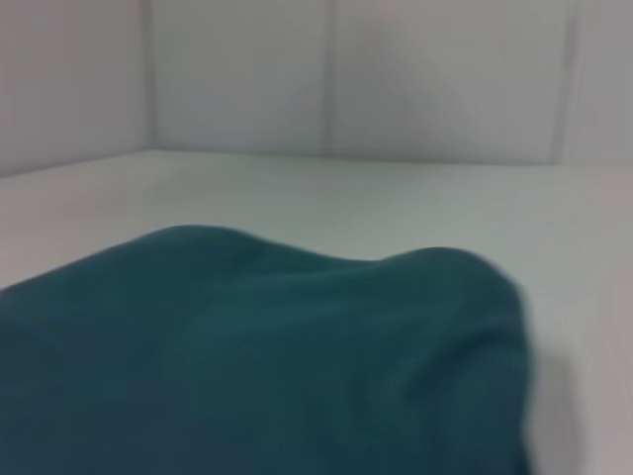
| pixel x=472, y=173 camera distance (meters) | 0.924 |
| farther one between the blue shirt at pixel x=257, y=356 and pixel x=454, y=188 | pixel x=454, y=188 |
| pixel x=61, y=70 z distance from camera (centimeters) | 101.6 |
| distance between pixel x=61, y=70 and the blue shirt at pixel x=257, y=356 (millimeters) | 923 |
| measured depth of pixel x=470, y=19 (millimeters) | 951 |
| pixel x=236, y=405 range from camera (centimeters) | 23.8 |
